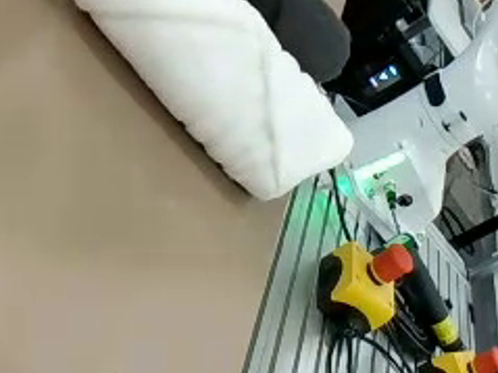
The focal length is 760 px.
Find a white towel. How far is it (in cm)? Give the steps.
Location: (196, 42)
Opposite edges: (161, 97), (257, 14)
Apparent span = √((257 - 161)² + (97 - 14)²) = 127 px
Real span ≈ 8.3 cm
Distance = focal length × real span / apparent span = 760 × 8.3 / 127 = 49.7 cm
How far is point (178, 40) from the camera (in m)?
0.452
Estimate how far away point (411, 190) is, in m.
1.069
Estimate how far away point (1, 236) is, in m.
0.324
